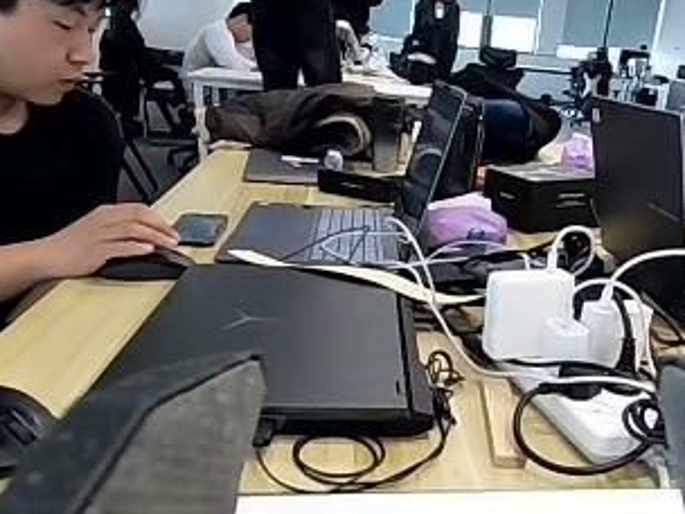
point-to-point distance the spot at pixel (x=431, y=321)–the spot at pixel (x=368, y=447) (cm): 26.4
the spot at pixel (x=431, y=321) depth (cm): 74.4
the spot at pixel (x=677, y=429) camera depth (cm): 8.4
